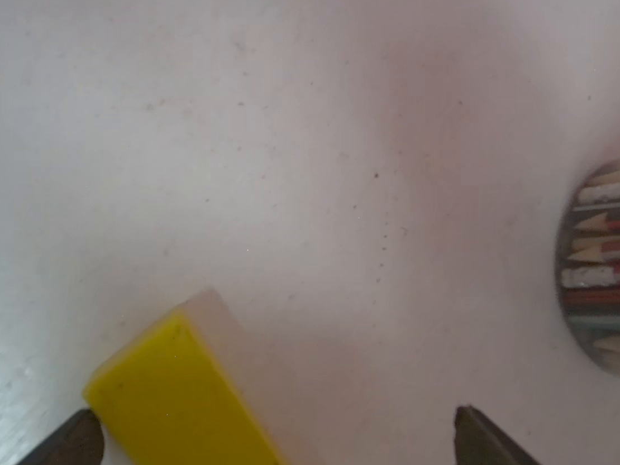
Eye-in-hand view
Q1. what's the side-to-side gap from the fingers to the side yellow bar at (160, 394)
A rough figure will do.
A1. 0.03 metres to the left to line up with the side yellow bar at (160, 394).

